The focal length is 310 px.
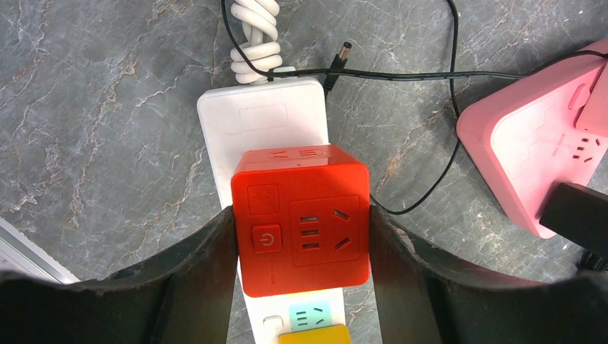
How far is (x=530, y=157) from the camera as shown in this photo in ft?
0.68

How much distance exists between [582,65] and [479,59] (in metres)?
0.06

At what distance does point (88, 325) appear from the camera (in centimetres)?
4.8

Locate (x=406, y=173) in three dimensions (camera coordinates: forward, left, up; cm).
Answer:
(24.9, -7.8, 0.0)

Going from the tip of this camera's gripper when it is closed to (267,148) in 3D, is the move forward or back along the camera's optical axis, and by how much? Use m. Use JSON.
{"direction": "forward", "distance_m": 0.049}

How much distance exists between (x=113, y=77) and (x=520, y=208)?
0.30m

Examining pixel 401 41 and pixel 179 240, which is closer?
pixel 401 41

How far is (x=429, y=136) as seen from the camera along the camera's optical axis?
0.24 m

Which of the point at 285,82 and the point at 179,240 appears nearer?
the point at 285,82

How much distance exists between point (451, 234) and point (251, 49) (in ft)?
0.74

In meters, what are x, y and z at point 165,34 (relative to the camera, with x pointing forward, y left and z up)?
(0.197, 0.092, 0.089)

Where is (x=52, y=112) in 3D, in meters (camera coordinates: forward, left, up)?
(0.207, 0.173, 0.041)

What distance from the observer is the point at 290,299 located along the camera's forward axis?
245 millimetres

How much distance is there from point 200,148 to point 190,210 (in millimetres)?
52

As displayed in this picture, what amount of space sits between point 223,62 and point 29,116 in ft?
0.45

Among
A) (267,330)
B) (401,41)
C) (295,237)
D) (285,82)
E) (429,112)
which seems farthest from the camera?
(267,330)

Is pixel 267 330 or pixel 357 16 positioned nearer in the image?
pixel 357 16

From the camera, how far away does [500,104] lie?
7.73 inches

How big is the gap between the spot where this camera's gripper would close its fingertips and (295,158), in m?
0.03

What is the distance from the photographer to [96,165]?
0.22 metres

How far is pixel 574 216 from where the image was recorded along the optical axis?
20.9 centimetres

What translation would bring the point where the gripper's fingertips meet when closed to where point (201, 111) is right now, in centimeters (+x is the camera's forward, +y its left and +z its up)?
(3.8, 6.3, 5.6)

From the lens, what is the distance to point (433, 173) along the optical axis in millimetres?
251

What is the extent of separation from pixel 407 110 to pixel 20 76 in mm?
261

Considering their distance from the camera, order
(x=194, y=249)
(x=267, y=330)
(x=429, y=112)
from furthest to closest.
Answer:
1. (x=267, y=330)
2. (x=429, y=112)
3. (x=194, y=249)

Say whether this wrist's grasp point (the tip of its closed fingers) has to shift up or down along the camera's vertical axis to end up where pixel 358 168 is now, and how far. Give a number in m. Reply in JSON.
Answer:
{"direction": "up", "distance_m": 0.021}

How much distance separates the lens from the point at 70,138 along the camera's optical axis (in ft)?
0.70
